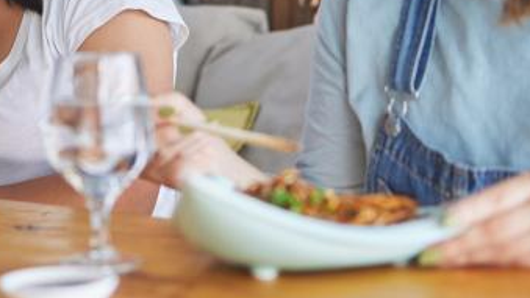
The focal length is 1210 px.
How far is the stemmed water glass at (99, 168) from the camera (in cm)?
105.6
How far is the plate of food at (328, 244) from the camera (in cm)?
112.4
